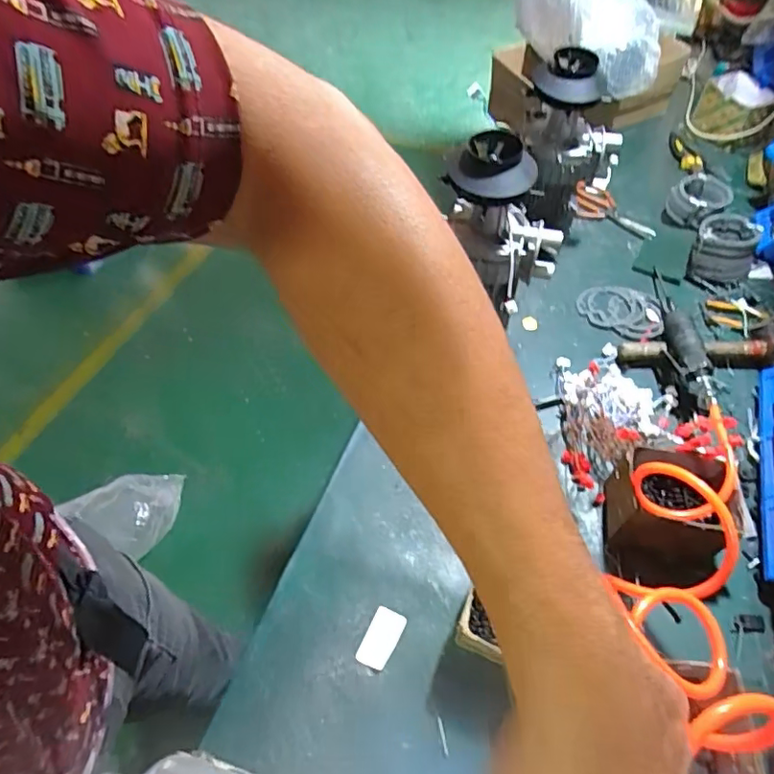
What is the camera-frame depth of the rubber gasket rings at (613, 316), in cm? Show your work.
Opposite edges: (577, 311), (660, 311)
Physical size parallel to the image plane ≈ 14.4 cm
Size in pixels = 660 − 577 = 83 px
Focal length ≈ 550 px
Distance from the camera = focal length × physical size / size in pixels = 550 × 14.4 / 83 = 95.4 cm
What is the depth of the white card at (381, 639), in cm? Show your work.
Opposite edges: (394, 611), (367, 668)
Physical size parallel to the image plane ≈ 7.3 cm
Size in pixels = √((394 − 367)² + (668 − 611)²) = 63 px
Distance from the camera = focal length × physical size / size in pixels = 550 × 7.3 / 63 = 63.7 cm
